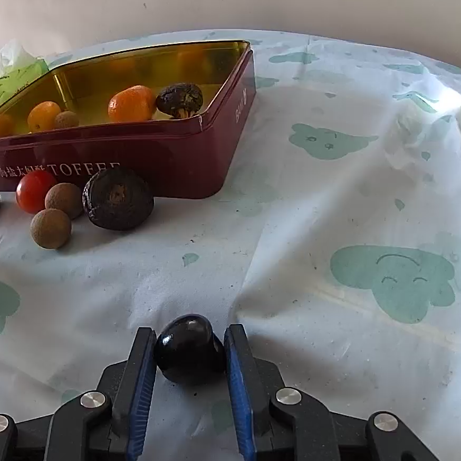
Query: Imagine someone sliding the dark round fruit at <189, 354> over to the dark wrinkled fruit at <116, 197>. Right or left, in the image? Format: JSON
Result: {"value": "left"}
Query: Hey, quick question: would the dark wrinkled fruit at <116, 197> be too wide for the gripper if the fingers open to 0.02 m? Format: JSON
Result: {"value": true}
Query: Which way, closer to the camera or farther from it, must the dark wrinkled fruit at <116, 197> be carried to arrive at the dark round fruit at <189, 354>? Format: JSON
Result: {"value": "closer"}
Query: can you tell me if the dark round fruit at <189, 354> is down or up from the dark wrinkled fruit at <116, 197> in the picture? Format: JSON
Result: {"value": "down"}
